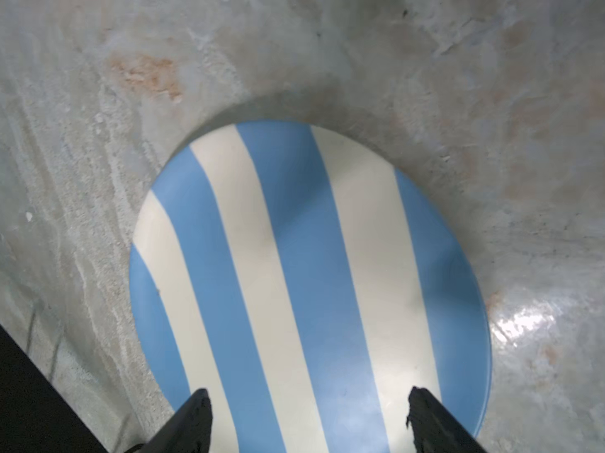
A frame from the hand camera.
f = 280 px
the striped plate located at 307,302 distance to camera:
14.7 cm
